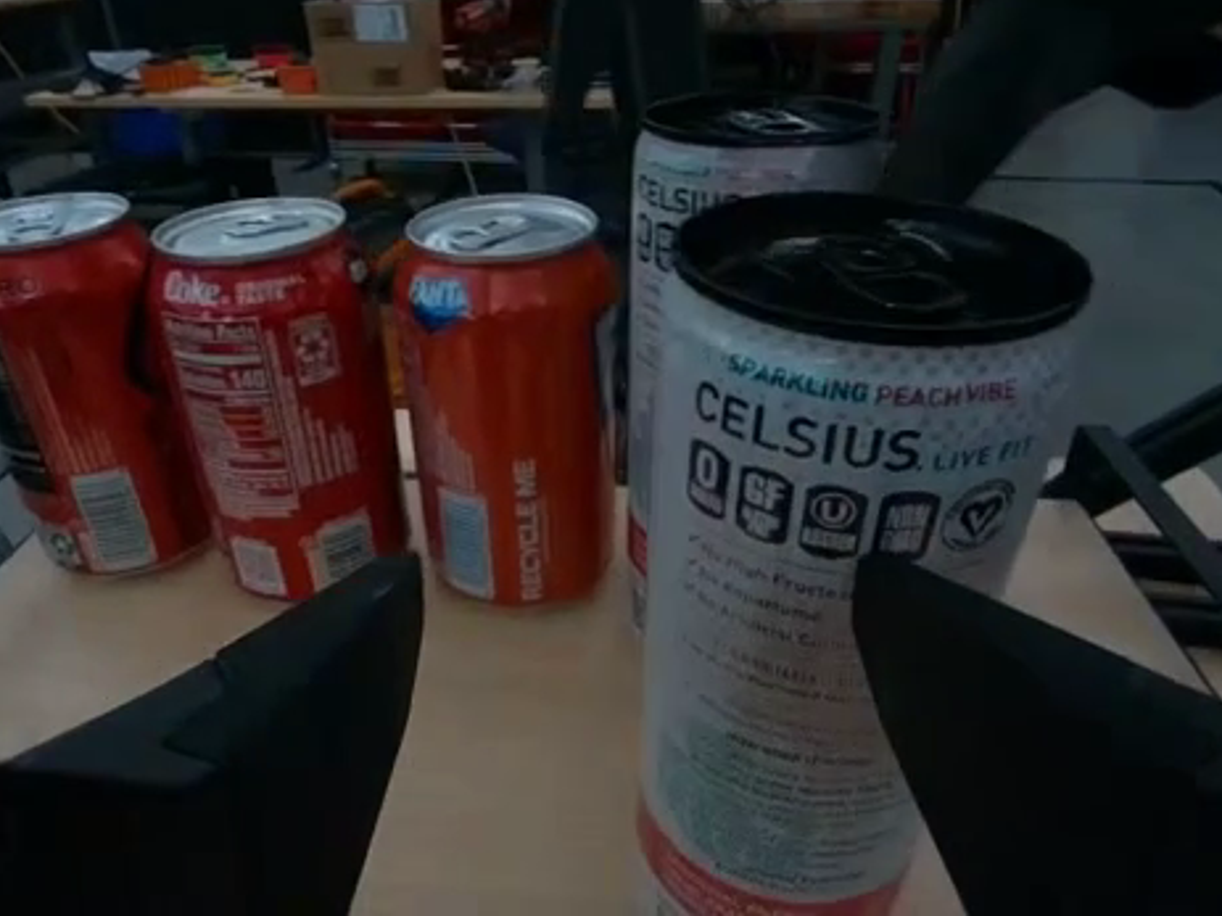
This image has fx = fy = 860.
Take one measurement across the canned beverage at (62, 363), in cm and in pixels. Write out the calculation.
Actual span ≈ 12.3 cm
Edge pixels: (26, 199), (108, 570)
Span in the image = √((108 − 26)² + (570 − 199)²) = 380 px
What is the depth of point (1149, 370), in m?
2.54
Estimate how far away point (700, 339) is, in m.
0.11
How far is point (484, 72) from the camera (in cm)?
247.0
